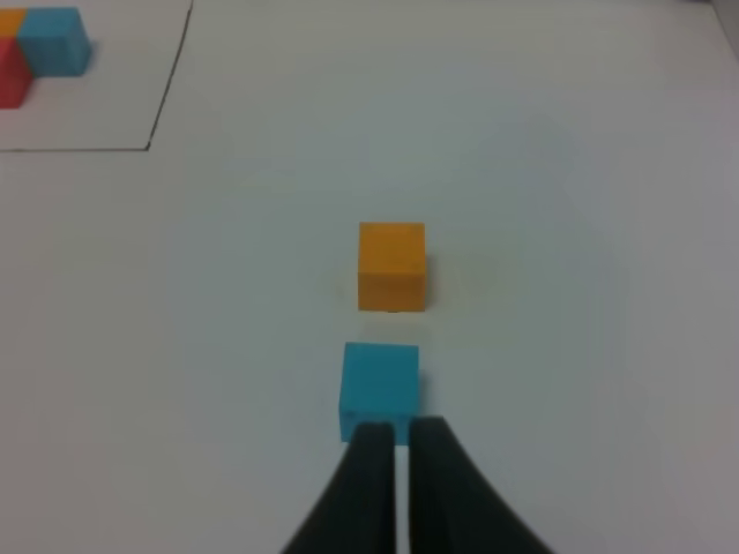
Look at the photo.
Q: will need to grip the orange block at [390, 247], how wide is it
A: 3.9 cm
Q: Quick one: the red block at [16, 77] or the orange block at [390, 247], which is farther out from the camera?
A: the red block
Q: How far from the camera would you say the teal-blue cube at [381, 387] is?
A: 36.9 cm
